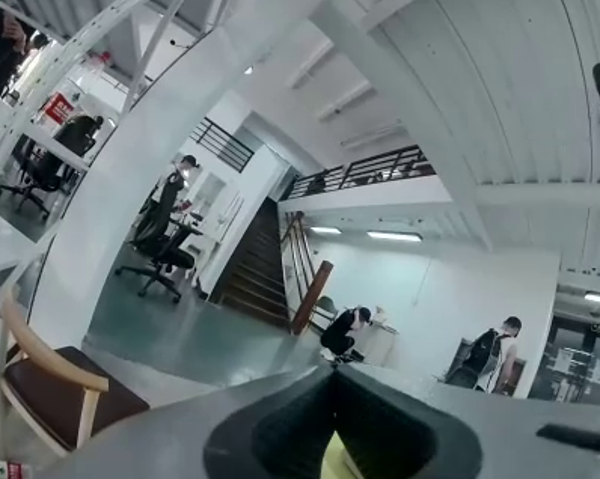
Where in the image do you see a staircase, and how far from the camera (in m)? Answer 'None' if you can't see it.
[261, 264], 4.22 m

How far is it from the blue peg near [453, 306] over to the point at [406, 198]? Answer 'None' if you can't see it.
None

